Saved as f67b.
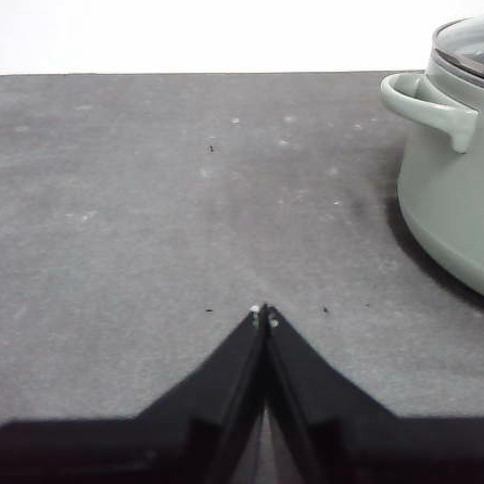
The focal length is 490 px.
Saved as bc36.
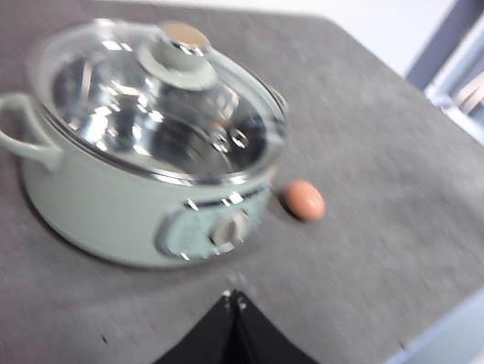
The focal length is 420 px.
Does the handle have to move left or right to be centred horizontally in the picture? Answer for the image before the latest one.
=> Left.
